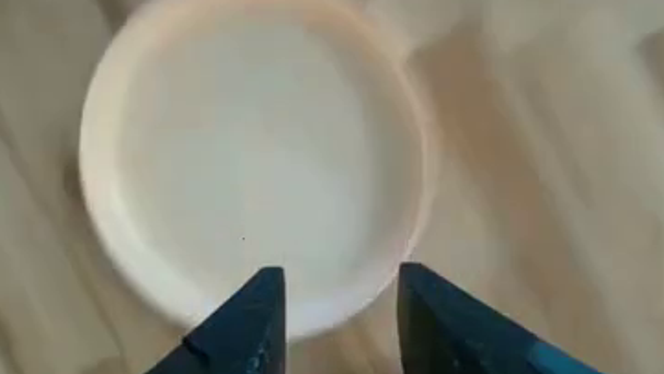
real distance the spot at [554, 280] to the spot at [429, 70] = 0.12 metres
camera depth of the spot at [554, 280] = 0.30 metres
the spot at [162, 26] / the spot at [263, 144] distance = 0.08 metres
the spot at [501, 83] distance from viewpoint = 0.29 metres
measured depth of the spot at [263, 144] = 0.31 metres
